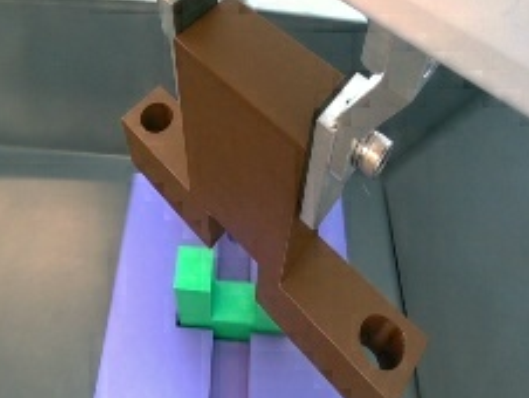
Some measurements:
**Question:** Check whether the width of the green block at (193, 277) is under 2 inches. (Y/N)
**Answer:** Y

